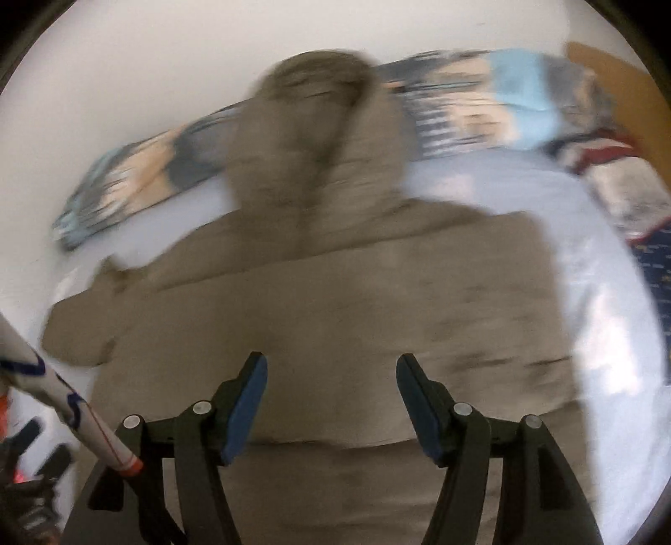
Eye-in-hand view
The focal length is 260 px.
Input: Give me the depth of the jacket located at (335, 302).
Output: 8.4 in
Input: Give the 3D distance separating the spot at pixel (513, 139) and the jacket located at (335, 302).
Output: 18.1 in
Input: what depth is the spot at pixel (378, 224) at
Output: 10.5 in
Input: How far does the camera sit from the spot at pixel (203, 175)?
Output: 19.7 in
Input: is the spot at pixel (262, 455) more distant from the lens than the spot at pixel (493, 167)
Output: Nope
